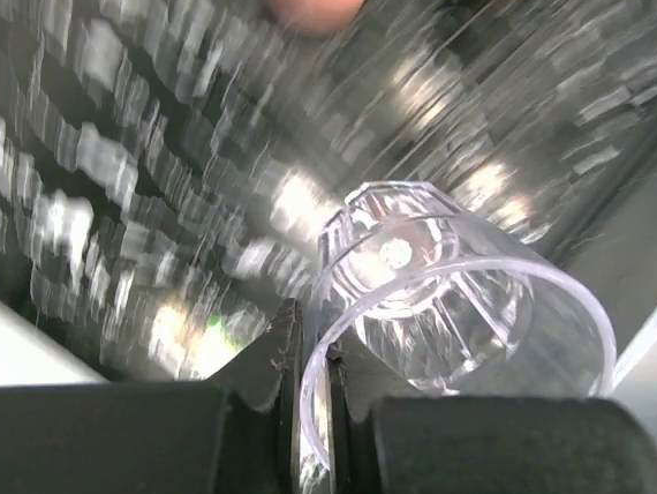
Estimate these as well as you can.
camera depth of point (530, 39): 43.6 centimeters.
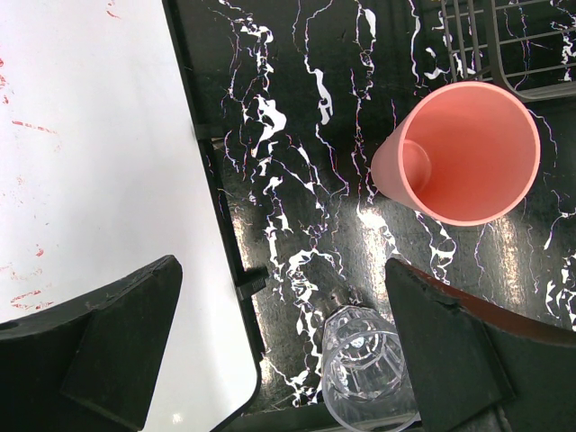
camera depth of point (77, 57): 24.4 centimeters.
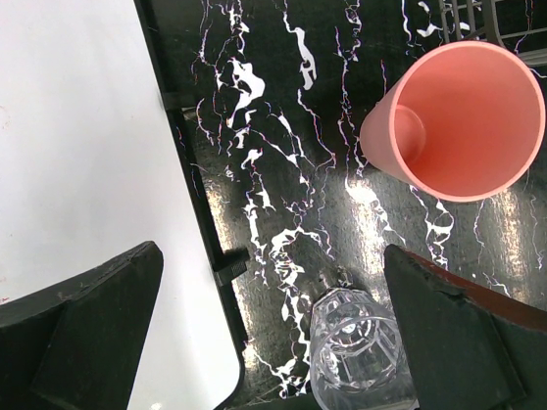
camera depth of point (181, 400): 28.0 centimeters.
